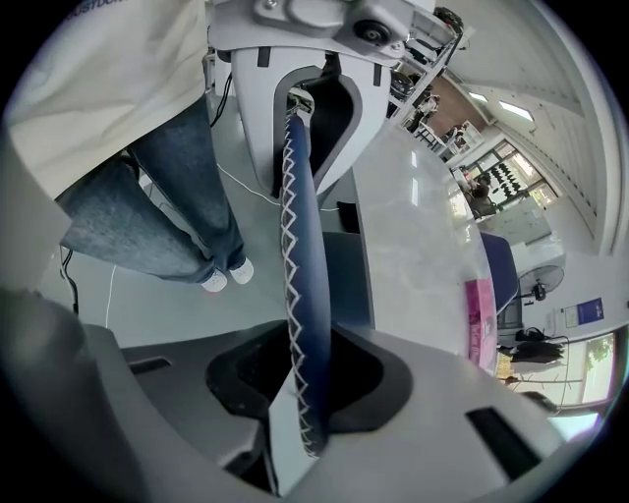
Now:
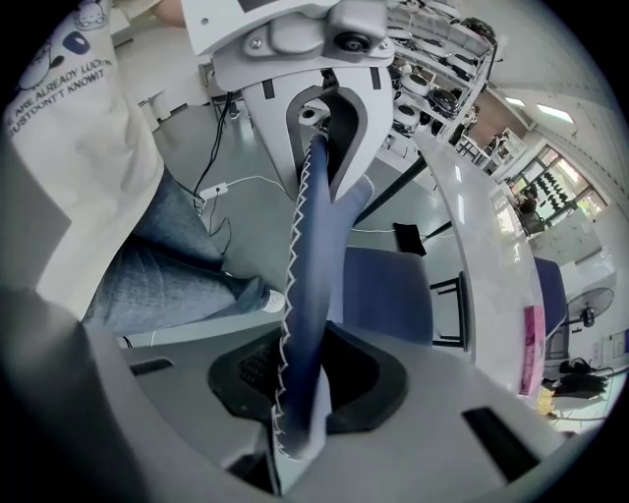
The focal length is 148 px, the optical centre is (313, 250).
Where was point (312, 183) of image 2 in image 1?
moved
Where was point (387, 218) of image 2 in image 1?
[330, 197]
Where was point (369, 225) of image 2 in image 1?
hidden
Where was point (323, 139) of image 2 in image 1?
moved
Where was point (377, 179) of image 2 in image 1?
hidden
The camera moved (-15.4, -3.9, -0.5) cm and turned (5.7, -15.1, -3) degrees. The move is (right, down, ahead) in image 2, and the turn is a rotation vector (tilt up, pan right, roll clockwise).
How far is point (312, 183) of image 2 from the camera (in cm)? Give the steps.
Same point in image 1: it moved, so can't triangulate
Estimated depth ≈ 10.8 cm
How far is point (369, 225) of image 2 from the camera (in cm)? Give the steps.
Same point in image 1: hidden, so can't triangulate
Estimated depth ≈ 112.2 cm
